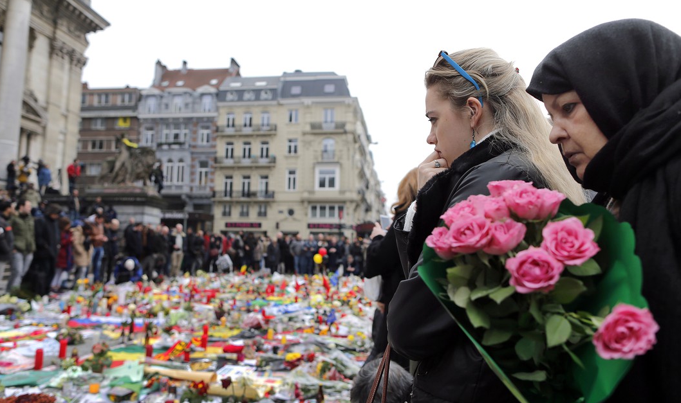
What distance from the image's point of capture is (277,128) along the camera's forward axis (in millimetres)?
49489

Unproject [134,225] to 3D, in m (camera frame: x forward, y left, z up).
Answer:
(14.27, 6.21, -0.74)

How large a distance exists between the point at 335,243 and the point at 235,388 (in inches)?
702

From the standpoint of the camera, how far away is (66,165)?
31.1 meters

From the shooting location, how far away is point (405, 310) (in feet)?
4.86

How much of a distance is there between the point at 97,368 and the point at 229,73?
187 ft

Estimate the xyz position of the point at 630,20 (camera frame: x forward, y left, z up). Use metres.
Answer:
(1.28, -0.78, 0.49)

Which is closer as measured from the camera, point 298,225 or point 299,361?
point 299,361

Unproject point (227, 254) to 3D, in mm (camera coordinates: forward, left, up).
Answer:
(20225, 4828, -2280)

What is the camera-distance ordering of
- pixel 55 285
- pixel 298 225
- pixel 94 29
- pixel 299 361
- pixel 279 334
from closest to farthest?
pixel 299 361, pixel 279 334, pixel 55 285, pixel 94 29, pixel 298 225

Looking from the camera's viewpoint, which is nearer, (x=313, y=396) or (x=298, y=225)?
(x=313, y=396)

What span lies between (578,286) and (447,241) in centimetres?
29

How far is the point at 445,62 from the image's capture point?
1.94 m

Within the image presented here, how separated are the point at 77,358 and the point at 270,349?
2197 millimetres

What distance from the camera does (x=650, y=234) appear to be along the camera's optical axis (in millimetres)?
1082

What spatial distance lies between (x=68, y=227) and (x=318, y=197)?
35.9m

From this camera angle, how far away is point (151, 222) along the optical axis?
18.1 m

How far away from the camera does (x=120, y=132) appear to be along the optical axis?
2069 inches

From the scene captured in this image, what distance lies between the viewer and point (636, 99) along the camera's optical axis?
1210mm

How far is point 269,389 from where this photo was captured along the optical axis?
14.5 ft

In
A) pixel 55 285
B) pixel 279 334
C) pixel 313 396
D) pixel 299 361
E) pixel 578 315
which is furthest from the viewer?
pixel 55 285

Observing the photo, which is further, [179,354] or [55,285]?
[55,285]

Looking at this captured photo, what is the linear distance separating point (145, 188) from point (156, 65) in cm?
4553
